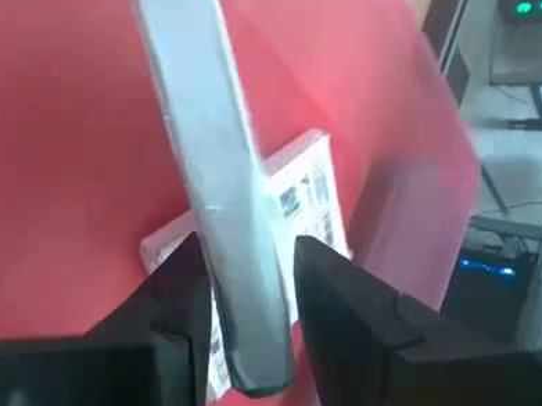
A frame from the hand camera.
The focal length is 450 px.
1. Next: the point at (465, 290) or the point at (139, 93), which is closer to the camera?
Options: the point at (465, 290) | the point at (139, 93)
the point at (139, 93)
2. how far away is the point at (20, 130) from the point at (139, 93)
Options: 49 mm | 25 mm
49 mm
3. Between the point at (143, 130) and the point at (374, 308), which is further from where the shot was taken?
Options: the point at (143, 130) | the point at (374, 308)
the point at (143, 130)
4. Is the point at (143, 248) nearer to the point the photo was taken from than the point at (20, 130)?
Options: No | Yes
No
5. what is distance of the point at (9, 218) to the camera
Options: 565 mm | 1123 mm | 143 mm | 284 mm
143 mm
